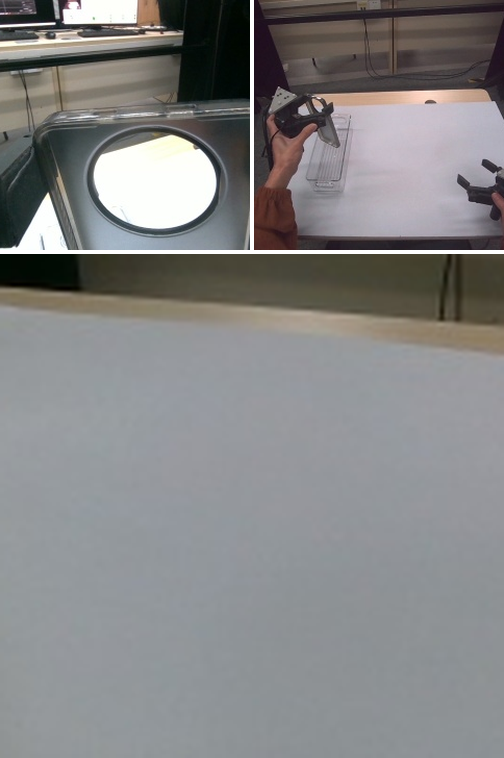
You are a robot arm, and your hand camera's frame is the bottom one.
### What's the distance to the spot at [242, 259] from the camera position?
164.4 cm

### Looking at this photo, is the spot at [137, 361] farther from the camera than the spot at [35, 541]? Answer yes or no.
yes

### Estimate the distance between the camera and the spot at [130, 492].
33.4 cm

